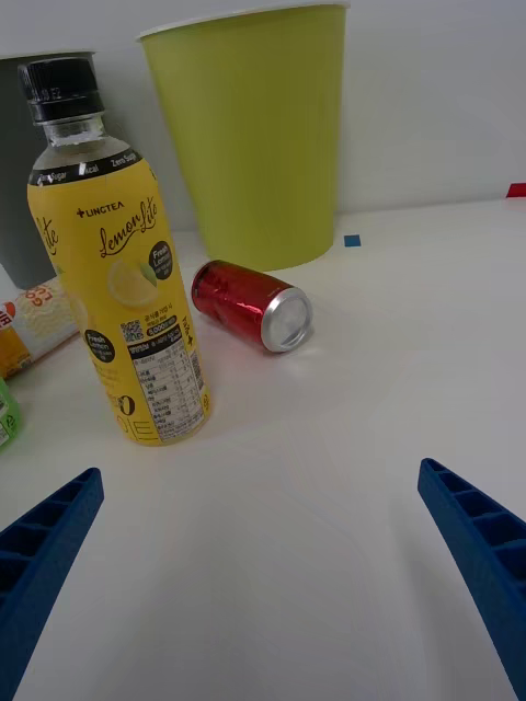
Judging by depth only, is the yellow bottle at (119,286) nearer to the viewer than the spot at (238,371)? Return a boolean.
true
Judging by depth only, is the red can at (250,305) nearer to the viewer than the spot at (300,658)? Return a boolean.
false
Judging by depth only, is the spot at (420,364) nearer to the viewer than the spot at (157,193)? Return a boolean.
false
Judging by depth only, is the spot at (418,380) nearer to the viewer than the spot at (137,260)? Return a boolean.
false
